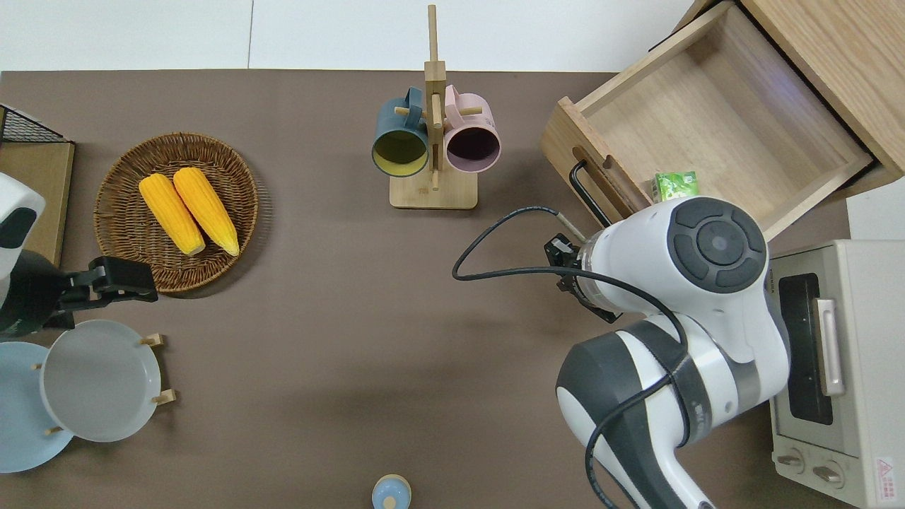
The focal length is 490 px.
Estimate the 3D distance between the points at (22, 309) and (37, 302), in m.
0.012
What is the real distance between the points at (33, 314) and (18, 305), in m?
0.019
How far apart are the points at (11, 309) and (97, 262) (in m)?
0.072
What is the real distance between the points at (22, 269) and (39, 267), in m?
0.020
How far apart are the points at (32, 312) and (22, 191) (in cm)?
10.2
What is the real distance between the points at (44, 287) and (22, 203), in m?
0.082
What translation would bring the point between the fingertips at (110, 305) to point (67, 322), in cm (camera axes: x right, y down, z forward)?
-3.9, 1.7, -0.9
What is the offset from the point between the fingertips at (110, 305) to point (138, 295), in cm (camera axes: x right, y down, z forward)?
5.6, -1.5, -4.0
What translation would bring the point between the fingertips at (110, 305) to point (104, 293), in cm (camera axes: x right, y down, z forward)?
3.9, -1.8, -6.4
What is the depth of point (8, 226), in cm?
34.1
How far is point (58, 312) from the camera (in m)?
0.427
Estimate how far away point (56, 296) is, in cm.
40.4
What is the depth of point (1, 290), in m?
0.347
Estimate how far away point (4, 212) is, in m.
0.338
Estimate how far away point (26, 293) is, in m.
0.375
